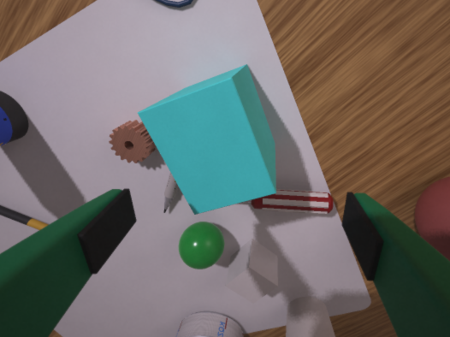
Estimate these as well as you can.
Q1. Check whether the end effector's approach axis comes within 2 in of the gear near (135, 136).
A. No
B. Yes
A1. A

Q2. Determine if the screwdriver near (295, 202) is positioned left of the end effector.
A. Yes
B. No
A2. B

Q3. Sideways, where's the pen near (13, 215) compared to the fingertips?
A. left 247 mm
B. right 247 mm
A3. A

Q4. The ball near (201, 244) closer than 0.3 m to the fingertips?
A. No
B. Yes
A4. B

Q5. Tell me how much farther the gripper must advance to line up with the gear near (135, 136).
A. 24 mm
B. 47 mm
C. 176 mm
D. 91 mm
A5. D

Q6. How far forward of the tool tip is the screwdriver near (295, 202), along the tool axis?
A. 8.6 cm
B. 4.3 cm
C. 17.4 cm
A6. A

